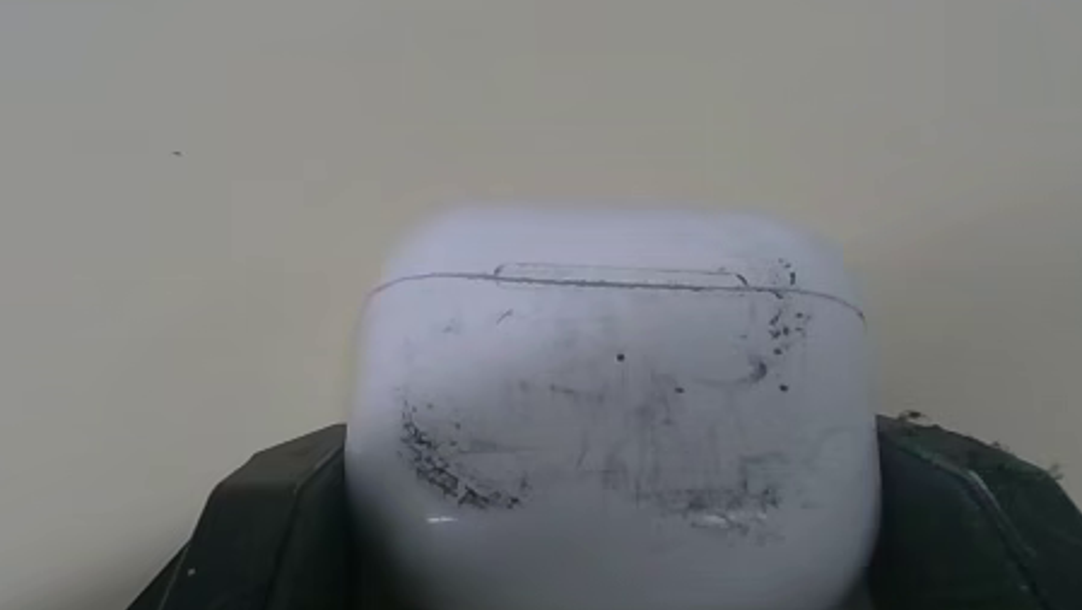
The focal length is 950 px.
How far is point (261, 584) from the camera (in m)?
0.07
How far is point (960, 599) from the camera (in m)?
0.07
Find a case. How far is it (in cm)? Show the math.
Location: (615, 425)
Edge pixels: (351, 412), (874, 429)
Size in the image = √((874 - 351)² + (429 - 412)²) = 523 px
Real size ≈ 4.8 cm
Distance = focal length · real size / size in the image = 950 · 4.8 / 523 = 8.7 cm
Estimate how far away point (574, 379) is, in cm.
8.3
